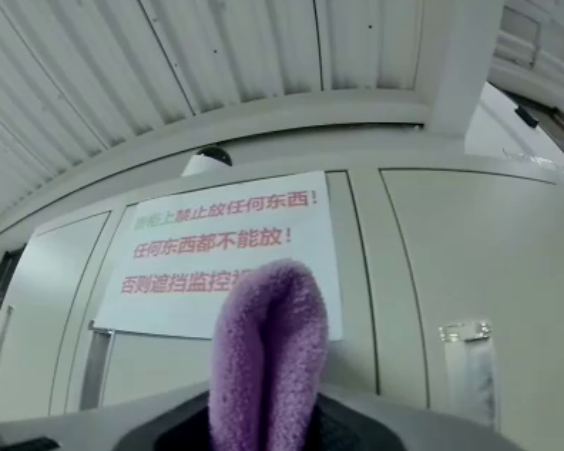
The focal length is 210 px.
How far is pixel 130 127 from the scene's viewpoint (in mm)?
1182

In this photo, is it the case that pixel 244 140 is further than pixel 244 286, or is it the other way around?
pixel 244 140

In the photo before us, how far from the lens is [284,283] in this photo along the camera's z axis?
72 millimetres

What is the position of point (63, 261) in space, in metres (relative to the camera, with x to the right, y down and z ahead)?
(-0.298, 0.033, 0.209)

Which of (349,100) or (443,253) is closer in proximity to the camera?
(443,253)

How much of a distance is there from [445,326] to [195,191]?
25.2 cm

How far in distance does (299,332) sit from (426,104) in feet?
4.31

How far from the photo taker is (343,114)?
1.02m

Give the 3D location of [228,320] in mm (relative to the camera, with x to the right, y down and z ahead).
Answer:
(-17, 31, 64)

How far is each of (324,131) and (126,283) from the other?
1122 mm

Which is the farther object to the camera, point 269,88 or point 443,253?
point 269,88

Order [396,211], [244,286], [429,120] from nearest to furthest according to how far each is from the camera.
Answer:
[244,286] < [396,211] < [429,120]

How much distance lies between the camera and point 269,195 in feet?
0.66

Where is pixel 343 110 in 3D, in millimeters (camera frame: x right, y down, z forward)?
(299, -561, 1010)

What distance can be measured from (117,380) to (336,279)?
0.19 metres

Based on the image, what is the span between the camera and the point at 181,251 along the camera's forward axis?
0.586 ft

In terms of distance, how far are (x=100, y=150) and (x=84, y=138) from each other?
0.14 metres

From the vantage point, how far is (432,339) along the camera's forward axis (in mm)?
111

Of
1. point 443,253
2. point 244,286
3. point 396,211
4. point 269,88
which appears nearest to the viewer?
point 244,286

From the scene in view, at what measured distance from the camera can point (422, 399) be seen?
0.09m

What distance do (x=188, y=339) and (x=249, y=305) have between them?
0.336ft

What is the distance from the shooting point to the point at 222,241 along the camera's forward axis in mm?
178

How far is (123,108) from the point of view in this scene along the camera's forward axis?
109.8 centimetres
